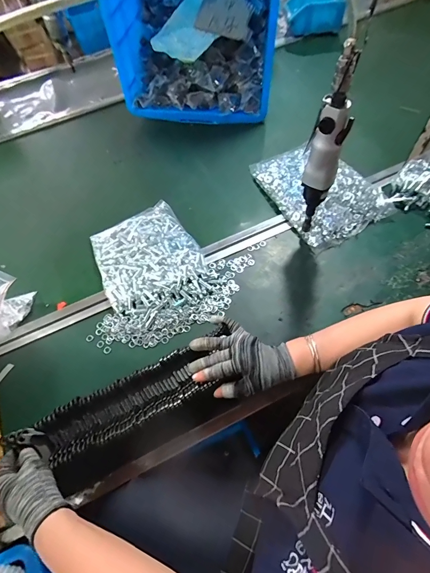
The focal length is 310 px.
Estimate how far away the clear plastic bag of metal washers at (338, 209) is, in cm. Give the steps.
Edges: (250, 166), (395, 211)
Real span across the view ≈ 33.4 cm
Span in the image = √((395 − 250)² + (211 − 166)²) = 152 px
Depth = focal length × real span ÷ span in the image = 310 × 33.4 ÷ 152 = 68.1 cm
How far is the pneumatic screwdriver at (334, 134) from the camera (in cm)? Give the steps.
Edges: (359, 51), (303, 224)
Real span across the view ≈ 28.8 cm
Span in the image = √((359 − 303)² + (224 − 51)²) = 182 px
Depth = focal length × real span ÷ span in the image = 310 × 28.8 ÷ 182 = 49.1 cm
